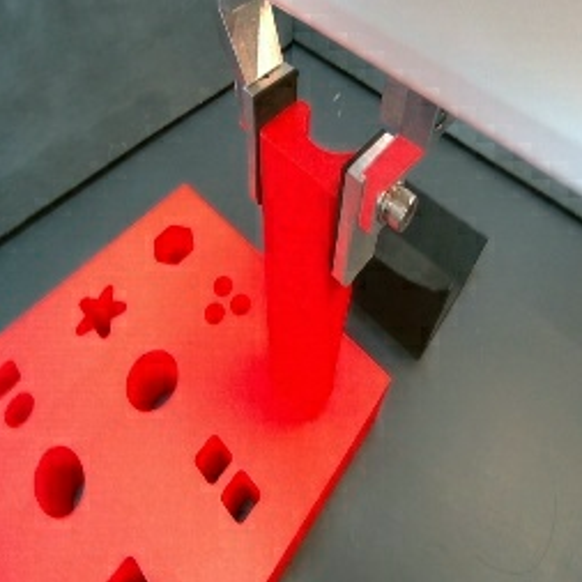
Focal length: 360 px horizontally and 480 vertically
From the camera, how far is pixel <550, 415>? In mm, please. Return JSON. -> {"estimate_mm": 286}
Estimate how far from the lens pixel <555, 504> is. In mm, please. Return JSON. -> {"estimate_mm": 255}
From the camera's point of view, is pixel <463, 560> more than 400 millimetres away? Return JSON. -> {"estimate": false}
